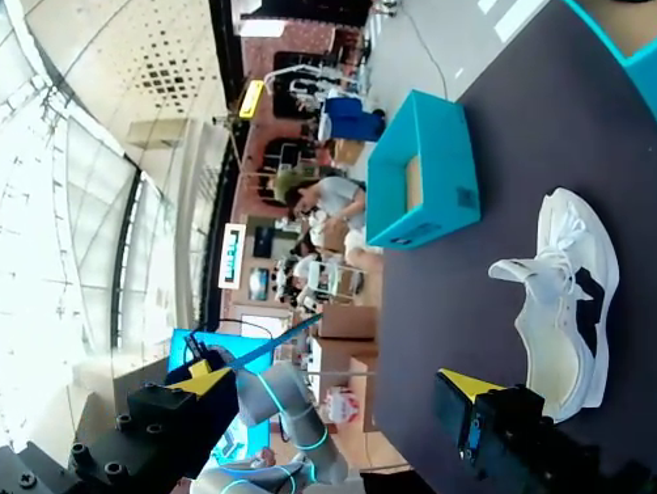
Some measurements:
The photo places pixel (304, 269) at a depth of 12.9 feet.
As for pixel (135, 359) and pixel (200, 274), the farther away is pixel (200, 274).
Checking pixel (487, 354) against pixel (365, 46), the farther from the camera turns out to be pixel (365, 46).
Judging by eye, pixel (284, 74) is 15.5 feet from the camera.
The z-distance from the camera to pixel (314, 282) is 12.1 feet.
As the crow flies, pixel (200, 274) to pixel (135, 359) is 8.7 feet.
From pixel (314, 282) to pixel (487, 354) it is 10.9 feet.
